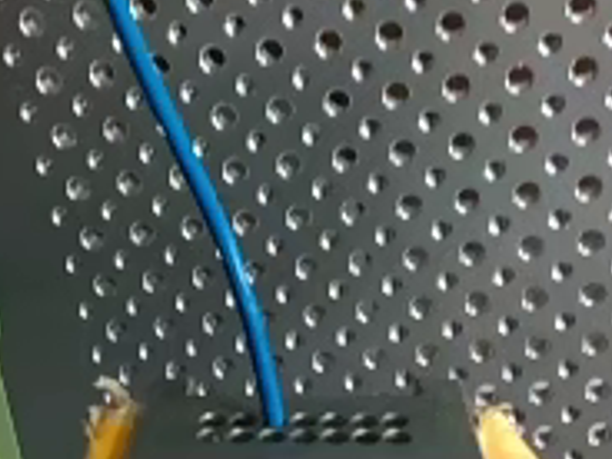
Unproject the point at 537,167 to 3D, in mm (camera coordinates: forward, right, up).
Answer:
(343, 78, 21)

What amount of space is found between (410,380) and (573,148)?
107 mm

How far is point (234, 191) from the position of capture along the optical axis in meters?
0.36

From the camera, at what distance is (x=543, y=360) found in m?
0.37

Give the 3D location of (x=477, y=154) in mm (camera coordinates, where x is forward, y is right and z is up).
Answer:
(344, 58, 25)

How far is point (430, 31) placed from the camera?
33.1 centimetres

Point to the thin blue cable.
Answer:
(191, 164)

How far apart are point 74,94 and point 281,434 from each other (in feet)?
0.85

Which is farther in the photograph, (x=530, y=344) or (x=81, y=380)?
(x=81, y=380)

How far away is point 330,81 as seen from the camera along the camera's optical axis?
0.34 meters

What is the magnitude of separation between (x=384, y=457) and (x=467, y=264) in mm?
250

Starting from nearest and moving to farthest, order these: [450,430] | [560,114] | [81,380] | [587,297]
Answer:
[450,430]
[560,114]
[587,297]
[81,380]

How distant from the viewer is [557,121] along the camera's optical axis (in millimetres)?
336

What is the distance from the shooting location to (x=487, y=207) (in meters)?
0.35

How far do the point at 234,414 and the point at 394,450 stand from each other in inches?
0.85

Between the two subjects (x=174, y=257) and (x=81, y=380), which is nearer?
(x=174, y=257)

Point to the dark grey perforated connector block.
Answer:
(310, 454)

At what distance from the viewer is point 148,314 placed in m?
0.39

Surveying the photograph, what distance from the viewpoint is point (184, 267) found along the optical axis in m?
0.38
